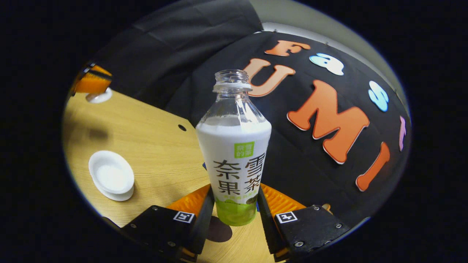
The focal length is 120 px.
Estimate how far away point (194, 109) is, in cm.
65.2
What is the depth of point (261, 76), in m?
0.576
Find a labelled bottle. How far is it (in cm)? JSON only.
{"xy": [233, 129], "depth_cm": 7.3}
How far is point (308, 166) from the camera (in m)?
0.409
